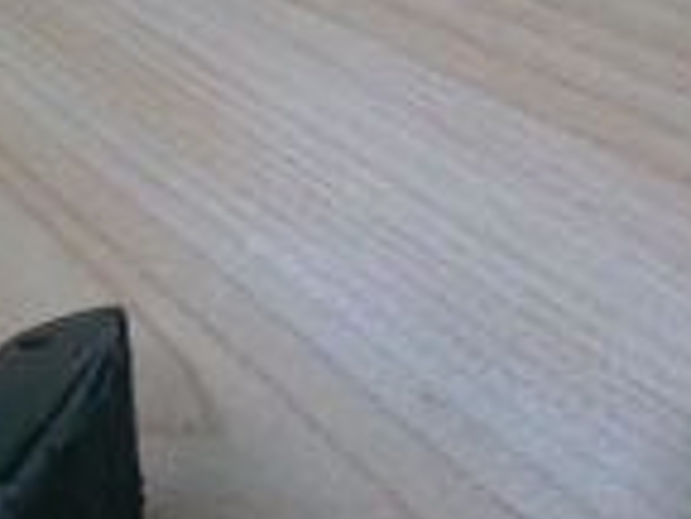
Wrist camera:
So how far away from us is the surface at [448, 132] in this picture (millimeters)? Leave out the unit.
132

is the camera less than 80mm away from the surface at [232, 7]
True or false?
False

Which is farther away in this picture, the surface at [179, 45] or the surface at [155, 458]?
surface at [179, 45]

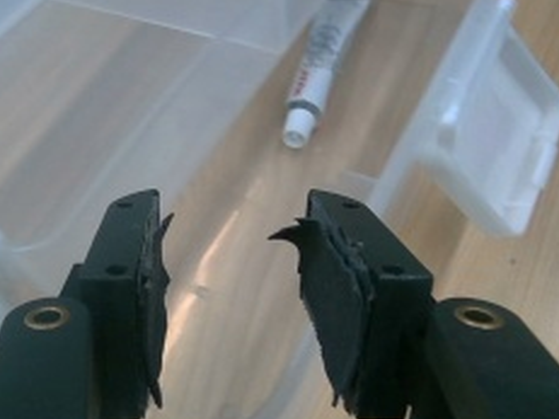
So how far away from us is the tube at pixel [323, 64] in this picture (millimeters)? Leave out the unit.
301

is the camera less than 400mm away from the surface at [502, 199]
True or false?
True

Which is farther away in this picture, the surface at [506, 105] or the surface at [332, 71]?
surface at [332, 71]

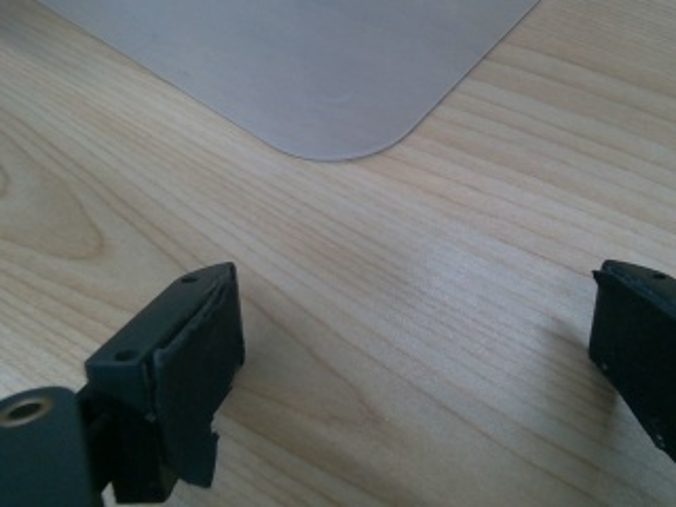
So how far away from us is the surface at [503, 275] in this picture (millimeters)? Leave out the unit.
111

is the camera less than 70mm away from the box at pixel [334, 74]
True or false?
False

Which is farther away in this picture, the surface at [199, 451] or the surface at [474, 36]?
surface at [474, 36]

